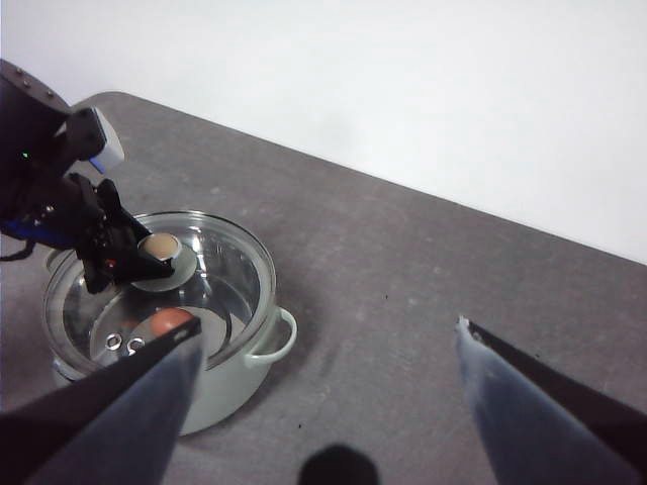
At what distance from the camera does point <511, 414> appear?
approximately 3.9 inches
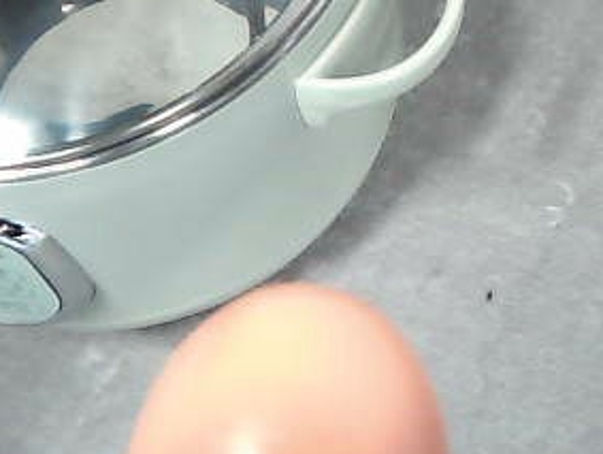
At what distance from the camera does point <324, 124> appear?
approximately 12.7 inches
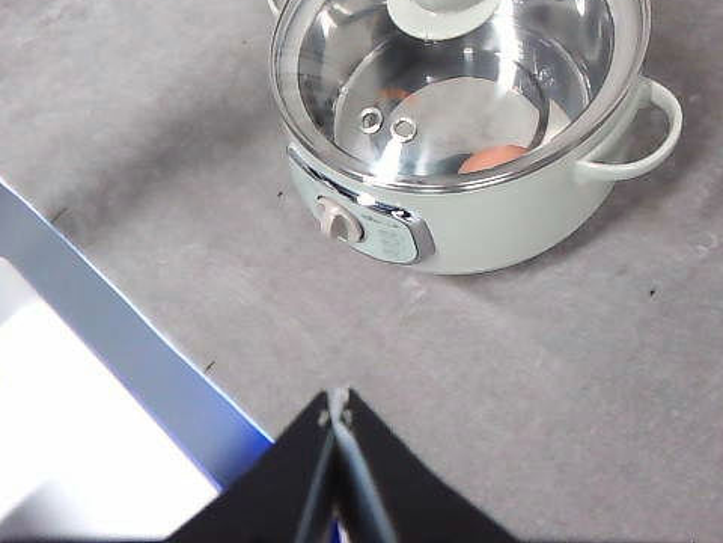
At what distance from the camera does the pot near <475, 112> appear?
approximately 20.9 inches
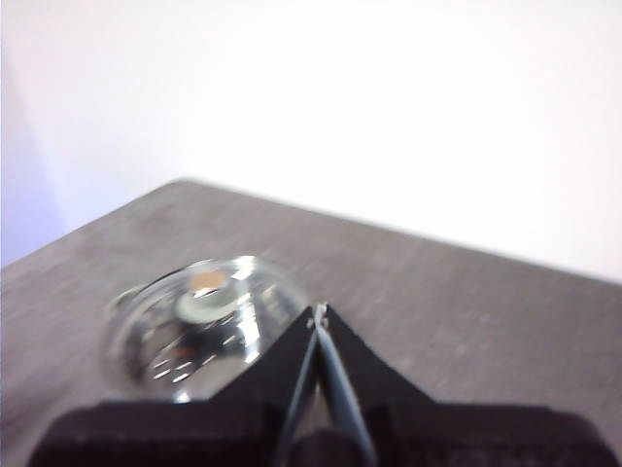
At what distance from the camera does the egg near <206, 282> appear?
approximately 18.8 inches
